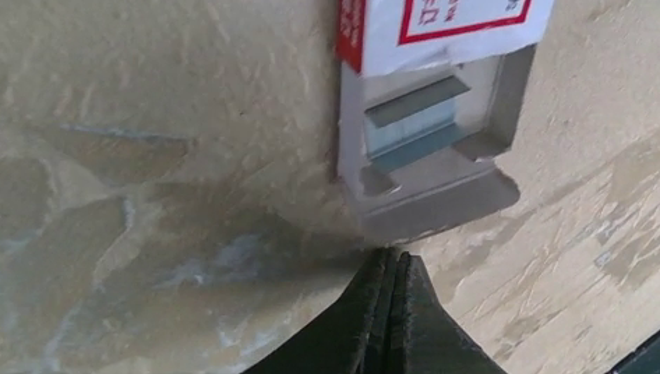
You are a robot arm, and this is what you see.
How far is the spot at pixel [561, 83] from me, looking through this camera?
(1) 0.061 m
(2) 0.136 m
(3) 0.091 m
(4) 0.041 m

(2) 0.136 m

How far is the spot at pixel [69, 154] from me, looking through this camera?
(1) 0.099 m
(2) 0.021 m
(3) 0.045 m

(1) 0.099 m

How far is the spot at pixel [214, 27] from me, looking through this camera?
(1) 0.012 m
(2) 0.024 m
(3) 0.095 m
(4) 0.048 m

(3) 0.095 m

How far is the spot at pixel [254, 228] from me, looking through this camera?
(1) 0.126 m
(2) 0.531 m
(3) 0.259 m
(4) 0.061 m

(1) 0.126 m

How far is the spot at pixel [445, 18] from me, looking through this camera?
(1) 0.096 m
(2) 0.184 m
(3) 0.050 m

(1) 0.096 m

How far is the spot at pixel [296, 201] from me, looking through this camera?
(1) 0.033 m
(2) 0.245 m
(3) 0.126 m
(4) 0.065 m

(3) 0.126 m

